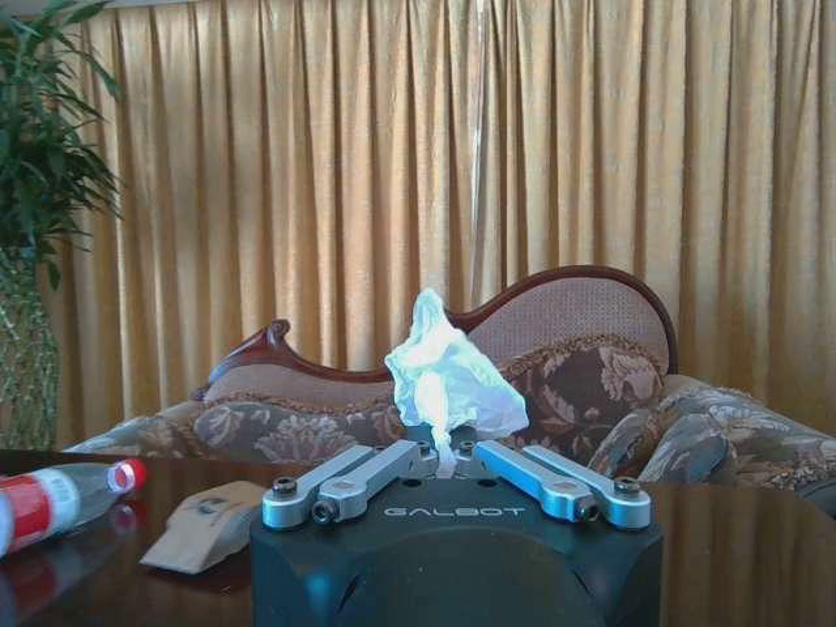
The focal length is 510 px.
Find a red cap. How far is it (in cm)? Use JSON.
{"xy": [126, 476], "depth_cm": 53.0}
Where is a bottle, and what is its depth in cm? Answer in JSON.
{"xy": [47, 502], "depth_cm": 44.0}
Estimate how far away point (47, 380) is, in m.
1.948
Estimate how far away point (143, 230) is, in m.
2.518
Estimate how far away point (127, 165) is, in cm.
249.2
